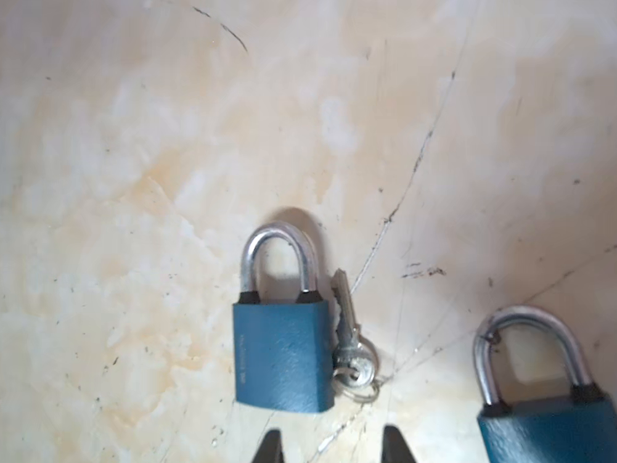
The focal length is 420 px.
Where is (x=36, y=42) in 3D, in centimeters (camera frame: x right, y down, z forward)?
(-19.9, -13.0, 31.1)

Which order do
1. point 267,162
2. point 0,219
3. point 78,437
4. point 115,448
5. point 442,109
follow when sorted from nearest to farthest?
point 442,109
point 267,162
point 115,448
point 78,437
point 0,219

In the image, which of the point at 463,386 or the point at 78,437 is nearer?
the point at 463,386

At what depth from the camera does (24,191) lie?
1.021ft

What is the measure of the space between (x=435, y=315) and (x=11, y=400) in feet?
1.044

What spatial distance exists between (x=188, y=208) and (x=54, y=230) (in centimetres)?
13.0

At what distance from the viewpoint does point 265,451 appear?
84 millimetres

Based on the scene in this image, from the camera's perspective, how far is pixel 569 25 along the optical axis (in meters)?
0.126

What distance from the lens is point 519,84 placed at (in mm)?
134

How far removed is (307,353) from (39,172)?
0.251 m

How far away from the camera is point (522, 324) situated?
0.412 feet

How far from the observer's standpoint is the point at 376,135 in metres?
0.161

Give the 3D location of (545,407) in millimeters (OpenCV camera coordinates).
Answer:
(70, 48, 119)

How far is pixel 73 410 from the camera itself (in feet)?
0.881

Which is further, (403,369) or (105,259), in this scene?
(105,259)

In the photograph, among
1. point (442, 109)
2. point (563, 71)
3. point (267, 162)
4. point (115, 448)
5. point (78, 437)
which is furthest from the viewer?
point (78, 437)

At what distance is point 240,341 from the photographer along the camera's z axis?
0.177 m

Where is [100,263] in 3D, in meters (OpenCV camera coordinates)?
(-0.125, 0.018, 0.258)

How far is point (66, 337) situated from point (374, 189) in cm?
22.7

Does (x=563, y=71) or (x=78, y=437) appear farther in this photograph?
(x=78, y=437)

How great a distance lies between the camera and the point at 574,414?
112 mm

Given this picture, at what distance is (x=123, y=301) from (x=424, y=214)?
0.181 metres

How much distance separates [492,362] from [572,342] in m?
0.024
